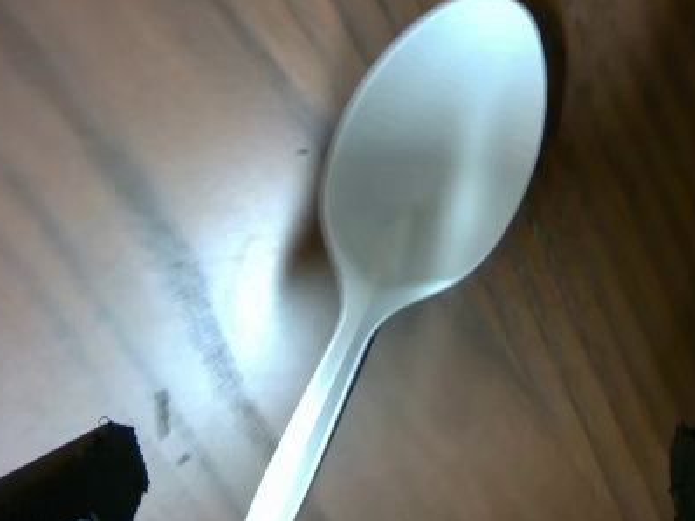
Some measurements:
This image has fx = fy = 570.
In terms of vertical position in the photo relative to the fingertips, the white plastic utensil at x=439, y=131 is further up.
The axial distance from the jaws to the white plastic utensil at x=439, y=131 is 3.5 cm.
